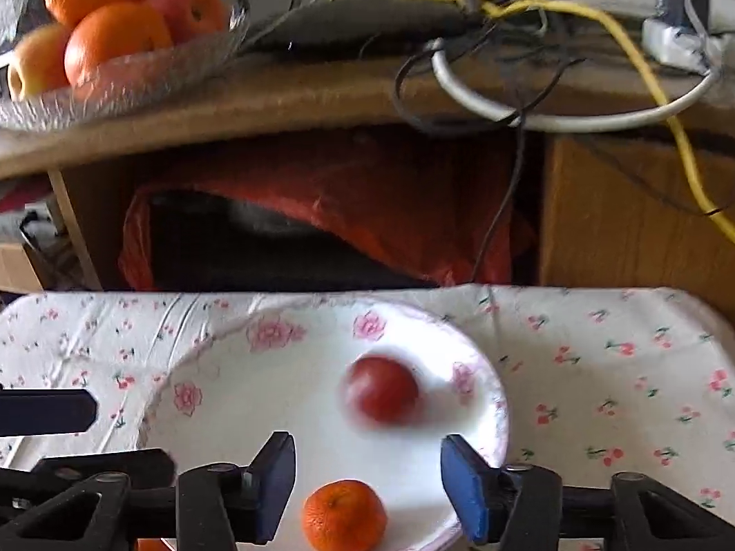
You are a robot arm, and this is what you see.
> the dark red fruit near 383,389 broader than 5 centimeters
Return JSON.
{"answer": false}
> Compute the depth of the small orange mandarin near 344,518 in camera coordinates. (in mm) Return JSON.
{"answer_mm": 190}
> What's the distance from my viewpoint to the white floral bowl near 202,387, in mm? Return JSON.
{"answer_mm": 274}
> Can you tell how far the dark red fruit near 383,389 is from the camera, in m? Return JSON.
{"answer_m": 0.251}
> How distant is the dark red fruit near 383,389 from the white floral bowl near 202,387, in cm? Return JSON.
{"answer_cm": 10.3}
